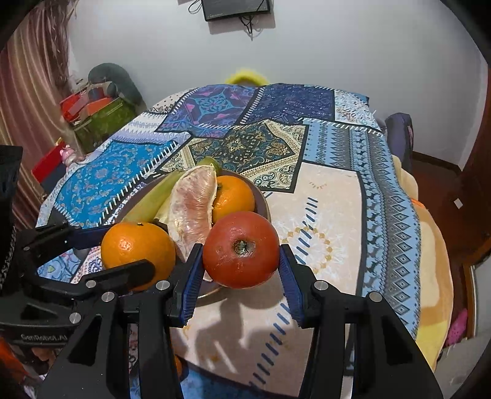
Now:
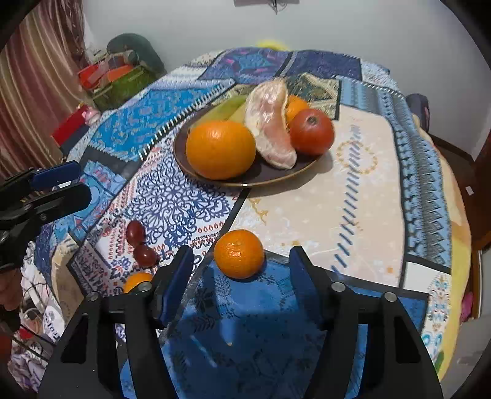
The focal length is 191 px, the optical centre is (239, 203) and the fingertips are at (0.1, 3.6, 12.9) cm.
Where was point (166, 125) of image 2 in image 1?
[116, 196]
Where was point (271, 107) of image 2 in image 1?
[195, 203]
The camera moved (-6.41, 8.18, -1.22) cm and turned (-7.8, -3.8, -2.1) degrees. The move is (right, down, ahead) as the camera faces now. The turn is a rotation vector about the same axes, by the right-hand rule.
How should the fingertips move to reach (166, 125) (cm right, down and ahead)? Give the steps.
In image 1: (116, 196)
Lens distortion: too large to triangulate
Estimated depth ≈ 28.0 cm
Right of the camera ≈ -12.2 cm
Down from the camera ≈ -13.0 cm
Offset = (right, down, depth) − fingertips = (-12.2, -13.0, 28.0) − (0.1, 3.6, 12.9) = (-12.3, -16.6, 15.1) cm
Between the fingers? no
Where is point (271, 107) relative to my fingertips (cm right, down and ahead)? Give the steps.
In image 1: (195, 203)
Lens distortion: too large to triangulate
Estimated depth ≈ 18.6 cm
Right of the camera ≈ 3.4 cm
Down from the camera ≈ -10.5 cm
Offset = (right, down, depth) − fingertips = (3.4, -10.5, 18.6) − (0.1, 3.6, 12.9) = (3.3, -14.1, 5.7) cm
Between the fingers? no
